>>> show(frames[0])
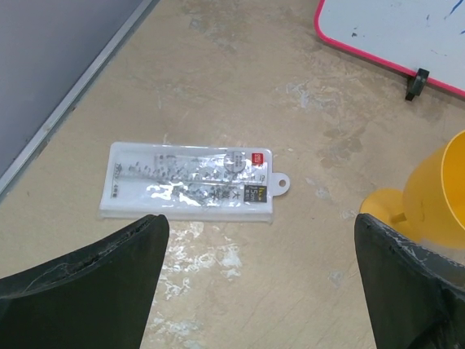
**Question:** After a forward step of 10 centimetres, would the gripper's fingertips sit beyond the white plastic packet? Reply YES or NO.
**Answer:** NO

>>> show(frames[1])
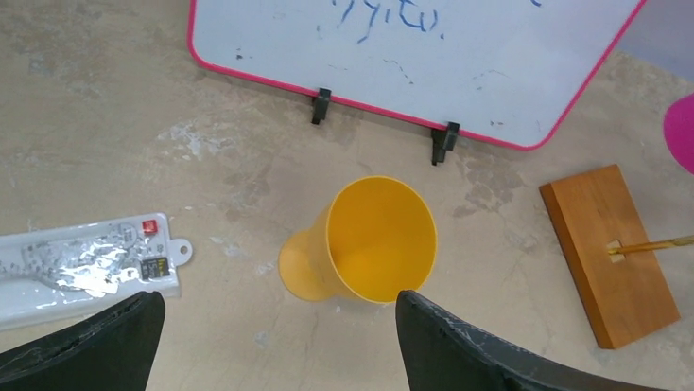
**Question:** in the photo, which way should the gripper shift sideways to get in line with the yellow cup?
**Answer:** Right

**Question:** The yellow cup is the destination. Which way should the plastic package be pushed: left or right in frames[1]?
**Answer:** Right

